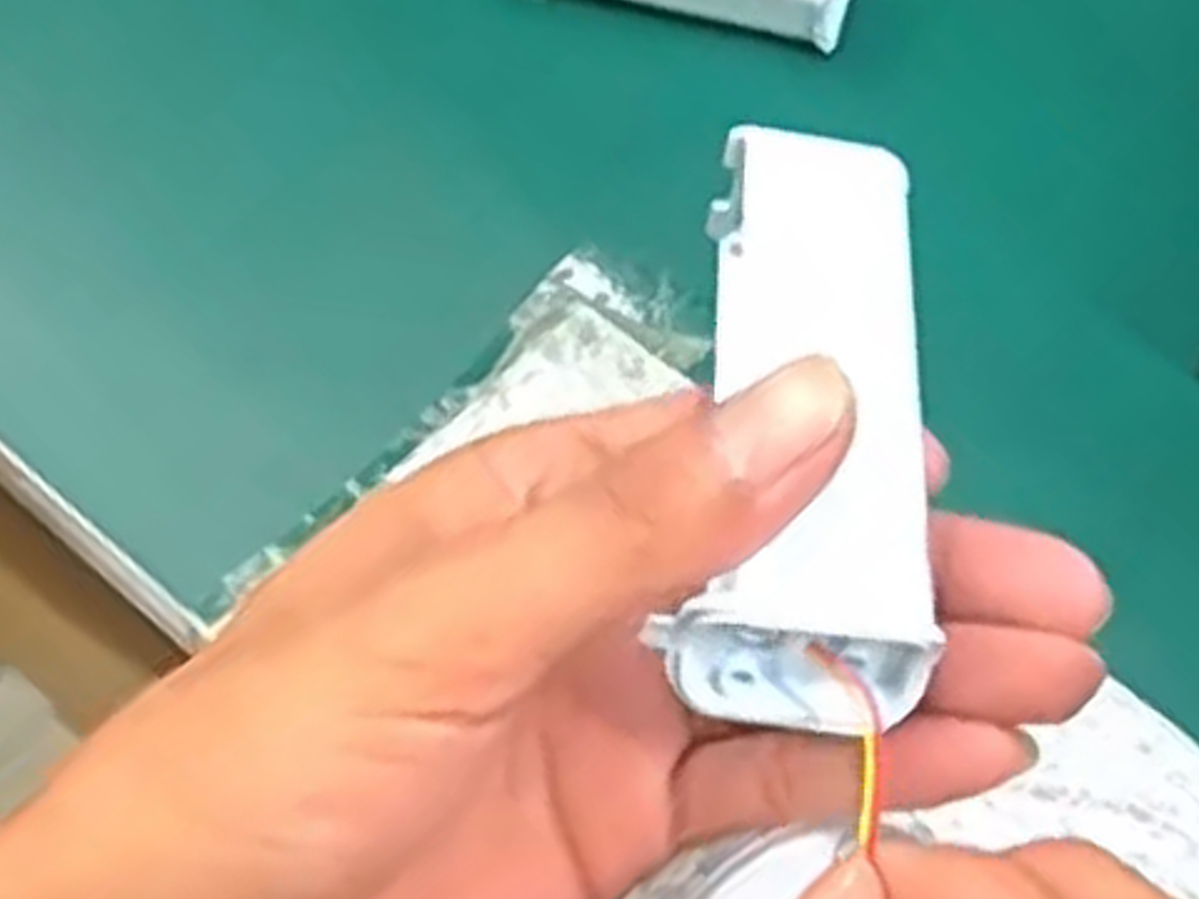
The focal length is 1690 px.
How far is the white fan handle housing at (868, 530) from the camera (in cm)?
26.3
